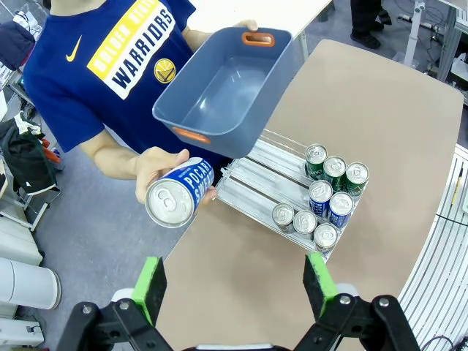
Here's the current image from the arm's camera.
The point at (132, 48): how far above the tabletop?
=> 39.8 centimeters
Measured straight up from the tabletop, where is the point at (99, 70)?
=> 42.1 centimeters
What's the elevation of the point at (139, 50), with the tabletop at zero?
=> 38.0 centimeters
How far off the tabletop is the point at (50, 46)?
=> 53.9 centimeters
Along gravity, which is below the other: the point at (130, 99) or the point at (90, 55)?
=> the point at (130, 99)
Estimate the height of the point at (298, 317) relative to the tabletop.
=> 0.0 centimeters
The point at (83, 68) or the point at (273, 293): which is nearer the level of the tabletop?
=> the point at (273, 293)
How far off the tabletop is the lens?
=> 68.4 centimeters
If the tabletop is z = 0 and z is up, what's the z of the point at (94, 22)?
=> 50.8 centimeters
